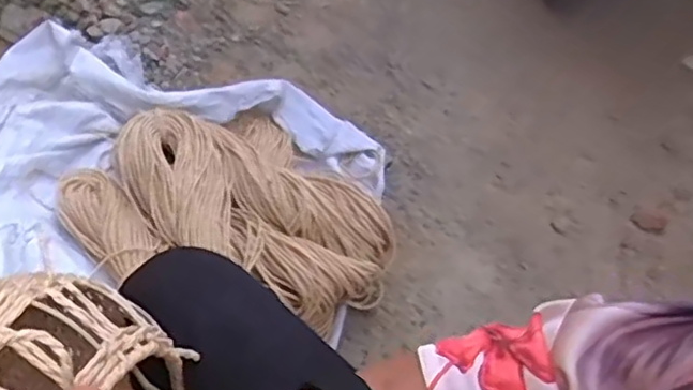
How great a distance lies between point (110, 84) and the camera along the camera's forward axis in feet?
4.031

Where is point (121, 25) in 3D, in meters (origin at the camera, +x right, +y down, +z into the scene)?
(-0.517, -0.390, 1.526)

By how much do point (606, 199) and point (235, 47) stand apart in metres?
0.896

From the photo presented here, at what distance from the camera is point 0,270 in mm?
934

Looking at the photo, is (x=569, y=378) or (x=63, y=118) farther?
(x=63, y=118)

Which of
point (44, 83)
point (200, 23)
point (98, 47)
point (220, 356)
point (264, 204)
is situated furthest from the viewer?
point (200, 23)

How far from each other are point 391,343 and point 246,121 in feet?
1.607

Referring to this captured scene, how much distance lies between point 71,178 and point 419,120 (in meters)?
0.844

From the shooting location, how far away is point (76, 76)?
1.240 metres

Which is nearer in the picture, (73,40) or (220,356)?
(220,356)

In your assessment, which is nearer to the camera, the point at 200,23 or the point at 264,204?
the point at 264,204

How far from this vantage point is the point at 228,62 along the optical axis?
160.3 centimetres

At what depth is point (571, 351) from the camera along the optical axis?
350 mm

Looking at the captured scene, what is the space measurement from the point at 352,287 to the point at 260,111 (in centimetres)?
48.0

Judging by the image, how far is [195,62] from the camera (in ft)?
5.105

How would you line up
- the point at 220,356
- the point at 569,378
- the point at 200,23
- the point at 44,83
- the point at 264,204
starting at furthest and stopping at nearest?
the point at 200,23
the point at 44,83
the point at 264,204
the point at 220,356
the point at 569,378

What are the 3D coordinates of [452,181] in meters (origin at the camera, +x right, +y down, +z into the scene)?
(0.218, -0.027, 1.478)

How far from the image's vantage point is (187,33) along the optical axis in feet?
5.226

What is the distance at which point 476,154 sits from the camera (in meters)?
1.550

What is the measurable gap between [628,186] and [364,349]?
2.639ft

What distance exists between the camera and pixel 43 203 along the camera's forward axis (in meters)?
1.069

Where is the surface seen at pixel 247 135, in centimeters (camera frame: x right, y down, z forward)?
(-18.5, -11.0, 126.0)

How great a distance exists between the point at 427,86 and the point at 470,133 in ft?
0.813
